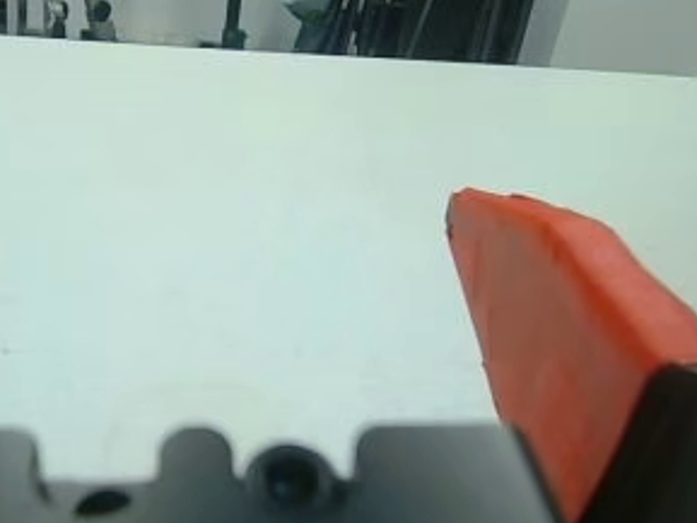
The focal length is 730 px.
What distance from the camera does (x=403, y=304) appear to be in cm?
28.5

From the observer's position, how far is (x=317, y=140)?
46.5cm

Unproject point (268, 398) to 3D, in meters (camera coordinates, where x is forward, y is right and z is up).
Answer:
(0.214, -0.023, -0.041)

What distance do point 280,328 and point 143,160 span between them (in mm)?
175

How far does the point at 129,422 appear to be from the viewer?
0.190 meters

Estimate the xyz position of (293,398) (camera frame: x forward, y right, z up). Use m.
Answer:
(0.216, -0.016, -0.041)

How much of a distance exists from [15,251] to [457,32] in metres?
1.645

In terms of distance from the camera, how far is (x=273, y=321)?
0.832 feet

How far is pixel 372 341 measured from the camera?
0.256 metres

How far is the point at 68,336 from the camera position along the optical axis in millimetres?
220

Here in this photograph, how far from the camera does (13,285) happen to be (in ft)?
0.792

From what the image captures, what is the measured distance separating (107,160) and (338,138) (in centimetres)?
15.8

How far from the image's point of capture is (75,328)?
0.226 metres

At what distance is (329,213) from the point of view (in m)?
0.357

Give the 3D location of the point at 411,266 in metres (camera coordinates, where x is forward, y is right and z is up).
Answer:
(0.316, 0.025, -0.002)
